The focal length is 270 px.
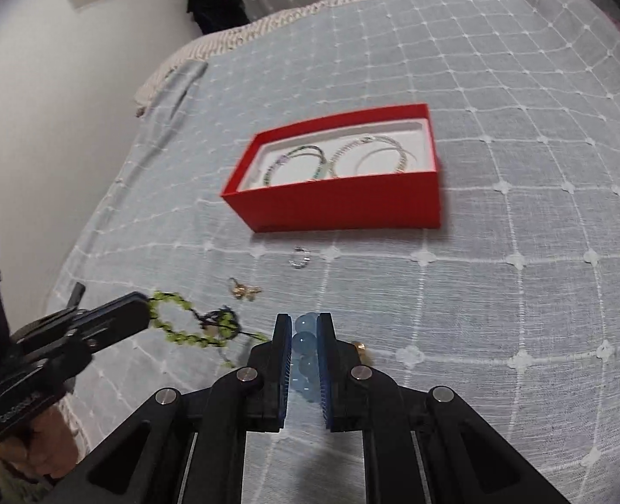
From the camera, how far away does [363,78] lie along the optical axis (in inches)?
15.55

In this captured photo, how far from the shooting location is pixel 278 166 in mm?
242

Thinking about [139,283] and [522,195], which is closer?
[522,195]

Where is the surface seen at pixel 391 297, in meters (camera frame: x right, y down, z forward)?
(0.055, 0.031, 0.171)

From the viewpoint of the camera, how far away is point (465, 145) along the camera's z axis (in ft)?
0.71

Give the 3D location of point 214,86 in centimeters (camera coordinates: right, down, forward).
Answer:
(-30.7, -53.9, 70.0)

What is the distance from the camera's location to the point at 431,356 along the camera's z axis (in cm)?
13.8

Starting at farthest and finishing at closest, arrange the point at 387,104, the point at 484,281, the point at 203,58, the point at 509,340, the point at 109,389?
the point at 203,58 > the point at 387,104 > the point at 109,389 > the point at 484,281 > the point at 509,340

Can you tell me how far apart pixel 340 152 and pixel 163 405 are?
0.717 feet

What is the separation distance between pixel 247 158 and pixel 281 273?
12.3cm

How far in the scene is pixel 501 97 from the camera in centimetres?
23.4

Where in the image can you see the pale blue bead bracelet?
(303, 354)

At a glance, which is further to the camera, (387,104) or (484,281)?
(387,104)

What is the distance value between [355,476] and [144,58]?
8.114ft

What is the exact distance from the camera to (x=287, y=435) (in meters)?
0.14

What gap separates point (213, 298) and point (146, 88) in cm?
107.5

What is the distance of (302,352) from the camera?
0.11 m

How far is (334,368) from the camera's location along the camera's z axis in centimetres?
8.0

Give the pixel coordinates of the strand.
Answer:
[182, 323]
